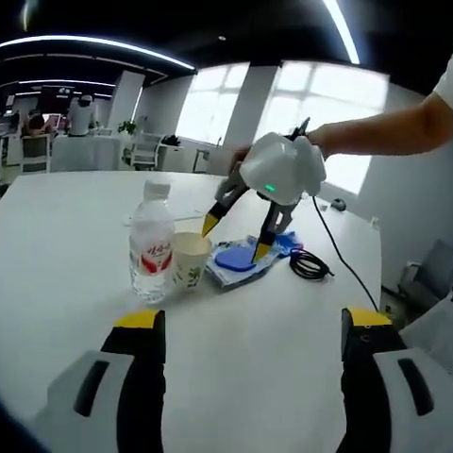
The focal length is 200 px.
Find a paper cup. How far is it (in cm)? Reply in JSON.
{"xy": [186, 252], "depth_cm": 28.2}
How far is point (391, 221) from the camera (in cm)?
196.4
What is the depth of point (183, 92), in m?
3.896
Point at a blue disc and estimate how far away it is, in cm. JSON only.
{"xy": [236, 259], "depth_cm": 42.1}
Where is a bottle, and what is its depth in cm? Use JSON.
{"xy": [152, 224], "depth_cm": 20.6}
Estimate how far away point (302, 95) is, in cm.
240.7
